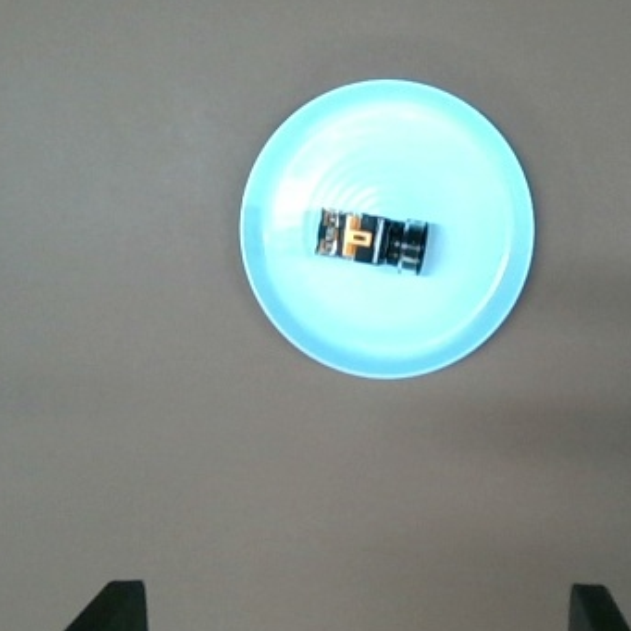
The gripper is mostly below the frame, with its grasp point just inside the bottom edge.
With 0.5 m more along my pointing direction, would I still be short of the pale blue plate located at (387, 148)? no
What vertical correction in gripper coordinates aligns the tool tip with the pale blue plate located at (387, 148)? up by 0.164 m
